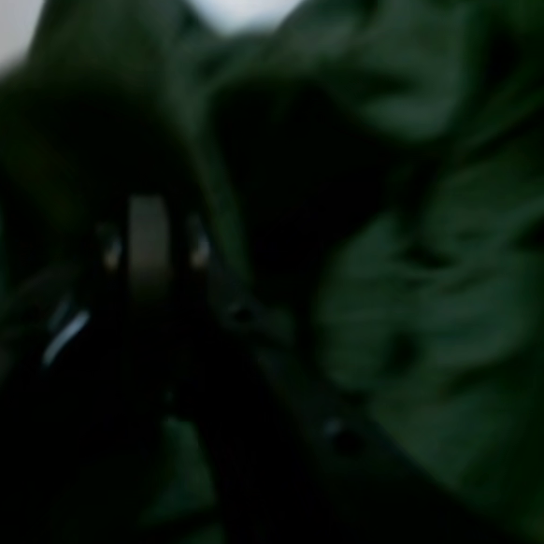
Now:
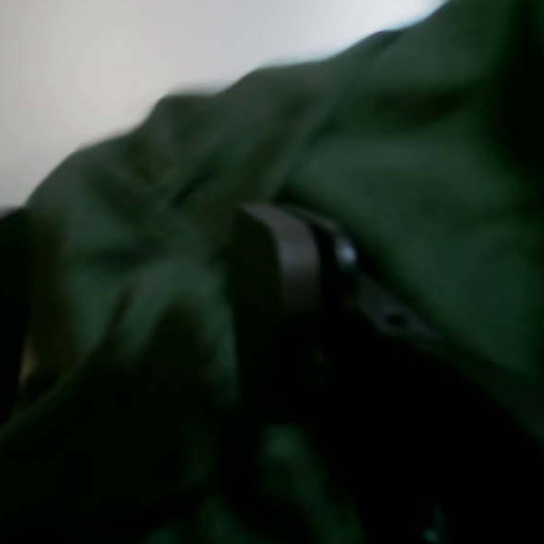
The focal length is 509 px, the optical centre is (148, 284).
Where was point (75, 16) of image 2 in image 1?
out of view
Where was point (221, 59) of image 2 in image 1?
out of view
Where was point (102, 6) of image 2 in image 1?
out of view
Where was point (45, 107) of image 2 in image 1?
out of view
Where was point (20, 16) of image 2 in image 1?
out of view
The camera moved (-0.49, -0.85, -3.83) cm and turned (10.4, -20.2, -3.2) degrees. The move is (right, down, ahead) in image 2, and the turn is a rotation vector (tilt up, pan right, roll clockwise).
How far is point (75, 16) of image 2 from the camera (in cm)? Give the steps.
Match in image 1: out of view, so can't triangulate
Depth by eye ≈ 19.6 cm
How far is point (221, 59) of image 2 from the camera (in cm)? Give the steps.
Match in image 1: out of view, so can't triangulate
Depth by eye ≈ 19.1 cm
